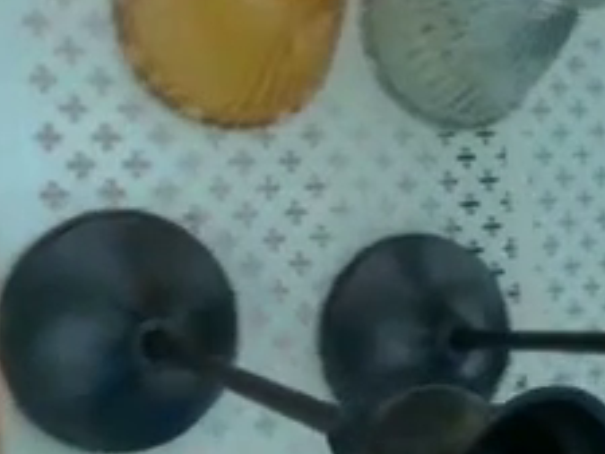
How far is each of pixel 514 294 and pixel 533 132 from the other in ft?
0.187

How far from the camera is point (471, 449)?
97 mm

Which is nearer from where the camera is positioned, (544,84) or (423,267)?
(423,267)

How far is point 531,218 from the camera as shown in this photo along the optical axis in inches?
12.00

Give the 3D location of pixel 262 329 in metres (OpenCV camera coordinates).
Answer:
(-0.012, 0.032, 0.270)

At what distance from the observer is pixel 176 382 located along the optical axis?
0.783 ft

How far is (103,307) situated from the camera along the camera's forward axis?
235mm

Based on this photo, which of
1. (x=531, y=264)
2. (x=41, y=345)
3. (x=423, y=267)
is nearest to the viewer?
(x=41, y=345)

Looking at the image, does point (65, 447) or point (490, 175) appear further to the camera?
point (490, 175)

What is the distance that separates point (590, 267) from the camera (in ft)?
1.020

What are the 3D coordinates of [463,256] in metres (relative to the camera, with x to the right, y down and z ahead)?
(0.054, 0.010, 0.290)

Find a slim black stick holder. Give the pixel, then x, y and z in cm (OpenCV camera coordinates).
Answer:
(415,323), at (3.5, 3.0, 26.9)

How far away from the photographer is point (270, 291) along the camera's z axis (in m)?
0.271

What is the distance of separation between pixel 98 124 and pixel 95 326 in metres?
0.059

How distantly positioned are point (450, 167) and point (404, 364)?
0.073m

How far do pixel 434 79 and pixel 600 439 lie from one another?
178mm

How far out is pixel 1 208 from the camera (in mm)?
246

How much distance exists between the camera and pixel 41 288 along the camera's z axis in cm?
23.5
